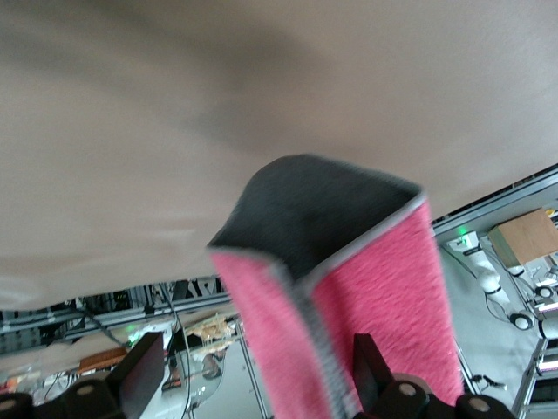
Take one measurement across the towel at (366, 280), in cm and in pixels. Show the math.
Actual size ≈ 10.9 cm
Edges: (235, 307), (441, 266)
Size in the image = √((441 - 235)² + (307 - 266)²) = 210 px
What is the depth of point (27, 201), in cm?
35.8
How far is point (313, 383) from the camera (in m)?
0.158
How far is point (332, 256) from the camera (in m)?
0.163
